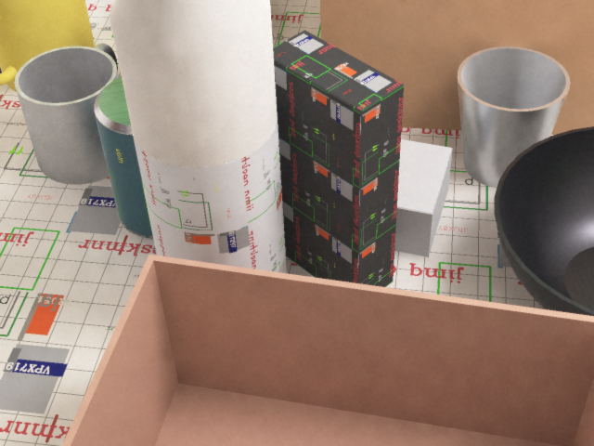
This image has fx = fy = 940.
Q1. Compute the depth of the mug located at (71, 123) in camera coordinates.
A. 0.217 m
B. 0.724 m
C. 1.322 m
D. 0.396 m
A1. B

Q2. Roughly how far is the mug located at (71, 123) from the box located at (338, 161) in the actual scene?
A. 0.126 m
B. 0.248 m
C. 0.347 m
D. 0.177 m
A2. B

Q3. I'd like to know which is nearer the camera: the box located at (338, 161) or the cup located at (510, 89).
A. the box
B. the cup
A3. A

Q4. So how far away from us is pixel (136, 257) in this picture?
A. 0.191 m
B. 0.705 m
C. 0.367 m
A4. B

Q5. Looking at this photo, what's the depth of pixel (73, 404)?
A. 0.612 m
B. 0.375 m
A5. A

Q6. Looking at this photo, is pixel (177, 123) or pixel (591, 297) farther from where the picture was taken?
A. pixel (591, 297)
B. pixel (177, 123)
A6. A

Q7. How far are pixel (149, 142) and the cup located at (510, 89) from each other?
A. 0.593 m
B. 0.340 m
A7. B

